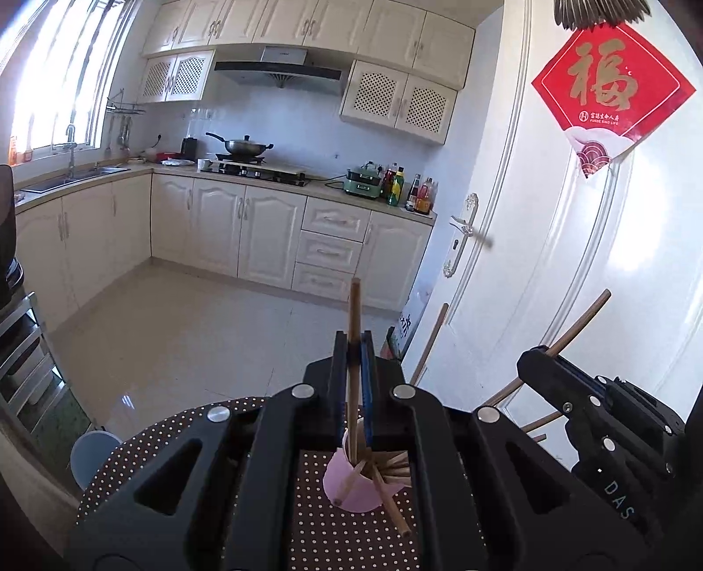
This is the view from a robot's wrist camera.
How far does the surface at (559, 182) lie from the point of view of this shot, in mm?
382
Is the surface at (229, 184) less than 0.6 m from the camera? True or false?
False
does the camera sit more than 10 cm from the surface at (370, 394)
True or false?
False
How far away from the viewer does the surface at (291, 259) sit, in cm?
173.1
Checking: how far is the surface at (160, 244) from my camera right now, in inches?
65.2
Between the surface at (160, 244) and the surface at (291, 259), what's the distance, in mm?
1053
